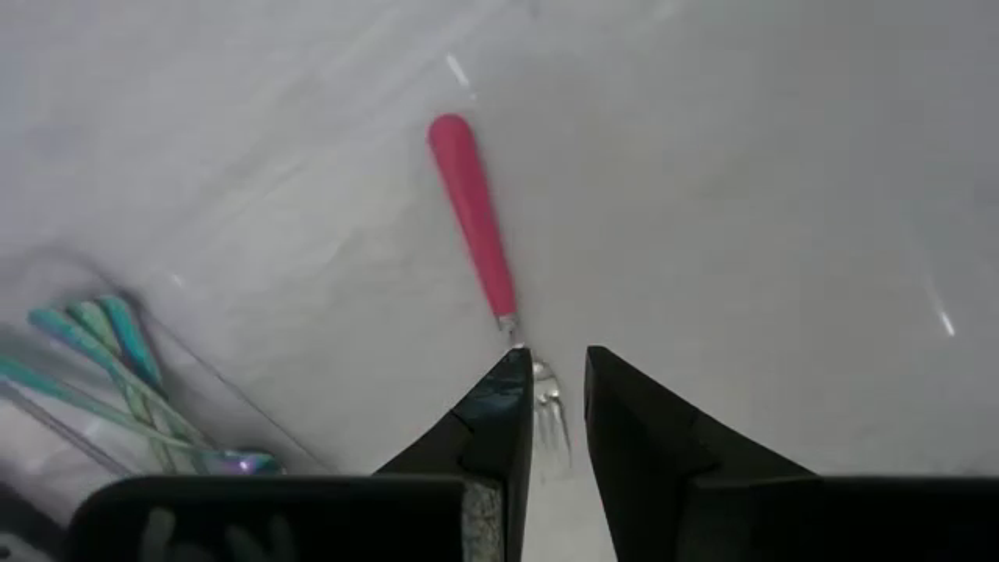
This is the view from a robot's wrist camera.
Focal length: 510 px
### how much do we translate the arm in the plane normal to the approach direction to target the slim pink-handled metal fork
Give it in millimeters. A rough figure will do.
Left by 33 millimeters, up by 40 millimeters

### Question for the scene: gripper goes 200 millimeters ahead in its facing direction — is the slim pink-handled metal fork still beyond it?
No

